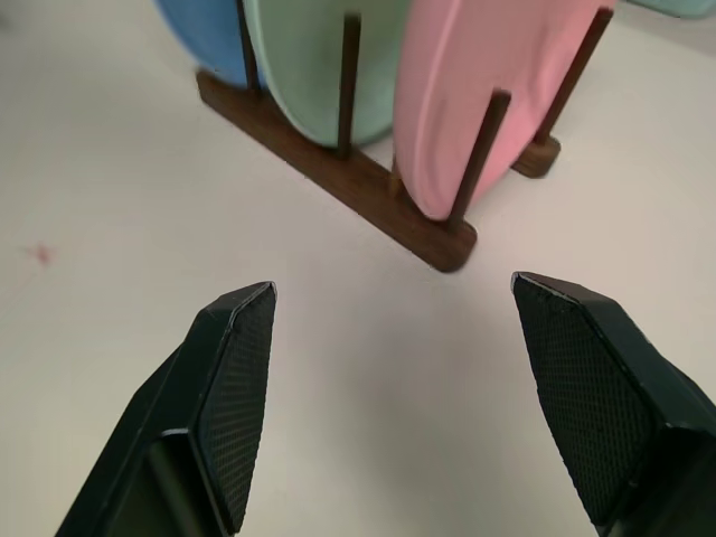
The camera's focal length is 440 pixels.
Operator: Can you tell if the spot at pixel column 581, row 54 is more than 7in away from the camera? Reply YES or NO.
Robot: YES
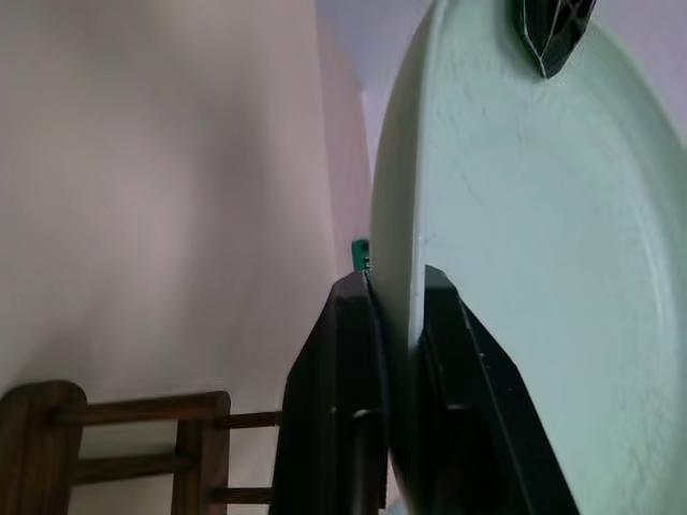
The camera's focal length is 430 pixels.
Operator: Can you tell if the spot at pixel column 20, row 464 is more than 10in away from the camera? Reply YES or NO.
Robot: NO
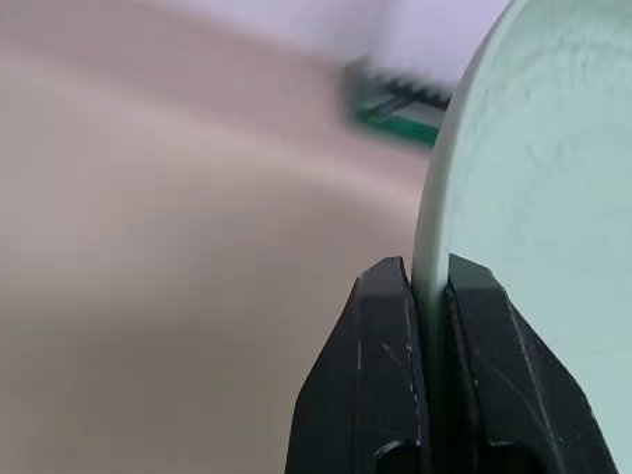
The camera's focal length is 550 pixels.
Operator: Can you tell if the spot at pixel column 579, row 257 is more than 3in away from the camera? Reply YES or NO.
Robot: YES
